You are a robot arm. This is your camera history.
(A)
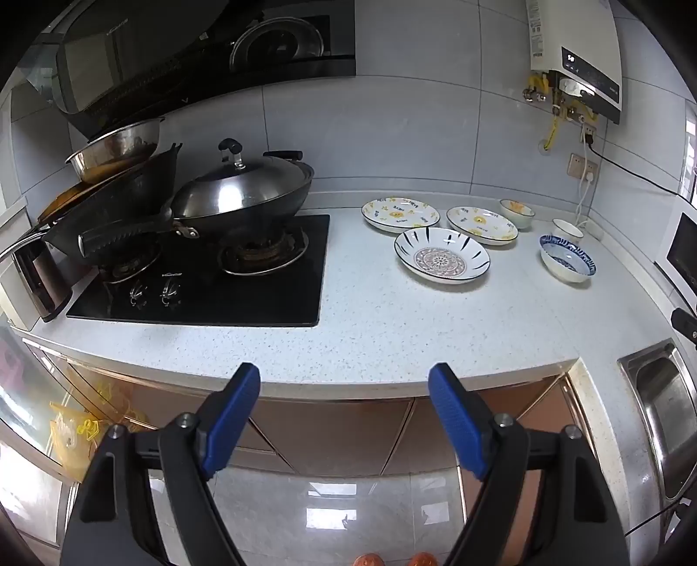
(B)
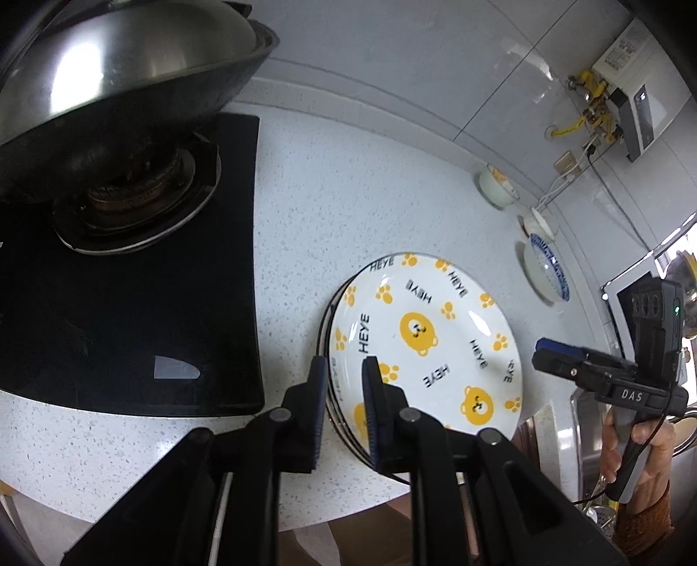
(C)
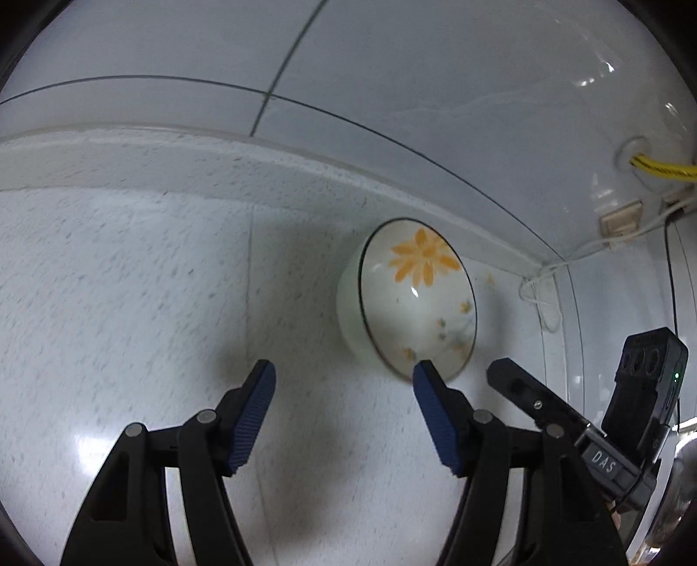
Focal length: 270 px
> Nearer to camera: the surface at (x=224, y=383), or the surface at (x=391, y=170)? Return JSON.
{"value": "surface at (x=224, y=383)"}
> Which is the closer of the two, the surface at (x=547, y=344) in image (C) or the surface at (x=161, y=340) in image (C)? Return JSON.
{"value": "surface at (x=161, y=340) in image (C)"}
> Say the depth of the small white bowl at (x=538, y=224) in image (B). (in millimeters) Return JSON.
{"value_mm": 556}
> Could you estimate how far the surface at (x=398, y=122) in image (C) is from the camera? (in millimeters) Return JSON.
{"value_mm": 143}
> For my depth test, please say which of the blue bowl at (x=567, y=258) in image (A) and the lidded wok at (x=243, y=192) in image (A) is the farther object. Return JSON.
{"value": "blue bowl"}
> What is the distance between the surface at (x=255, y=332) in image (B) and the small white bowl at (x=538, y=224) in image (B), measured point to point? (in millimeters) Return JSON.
{"value_mm": 714}
